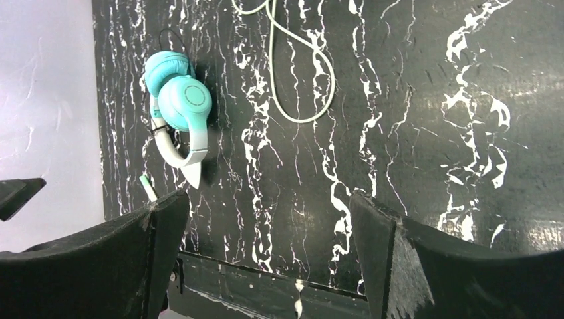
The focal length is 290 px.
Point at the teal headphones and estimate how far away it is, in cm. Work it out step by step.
Location: (181, 98)
Edge pixels: (172, 51), (192, 185)
Apparent span = √((192 − 172)² + (185 − 51)²) = 135 px
Physical span ≈ 22.3 cm
Distance = focal length × physical span / apparent span = 290 × 22.3 / 135 = 47.9 cm
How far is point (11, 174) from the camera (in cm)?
67.3
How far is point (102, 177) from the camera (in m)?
0.790
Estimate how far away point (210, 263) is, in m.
0.514
